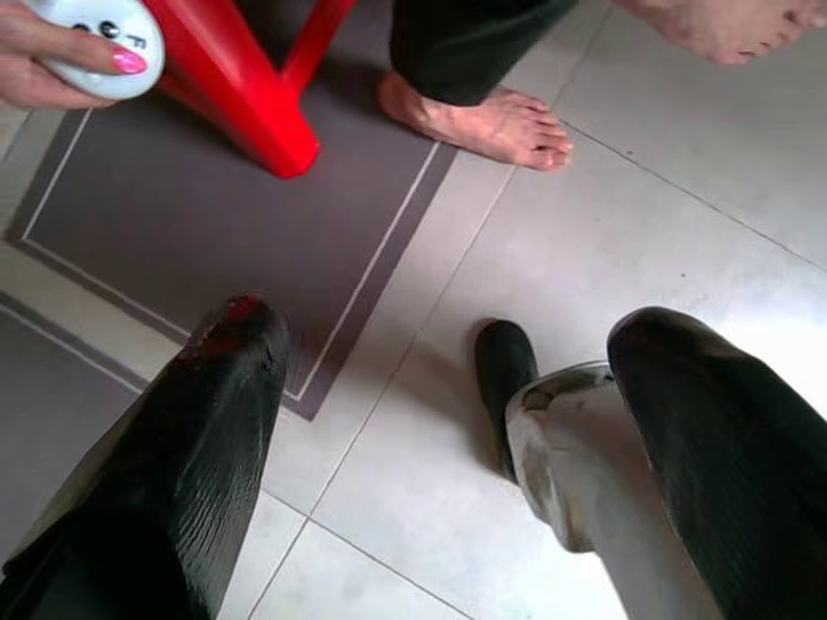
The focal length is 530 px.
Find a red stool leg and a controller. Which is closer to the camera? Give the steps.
Red stool leg: at (216, 61), depth ~ 40.1 cm
Controller: at (124, 22), depth ~ 29.6 cm
Comparison: 29.6 < 40.1
Answer: controller
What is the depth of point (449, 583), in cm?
66.0
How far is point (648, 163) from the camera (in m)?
0.63
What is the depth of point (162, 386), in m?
0.07
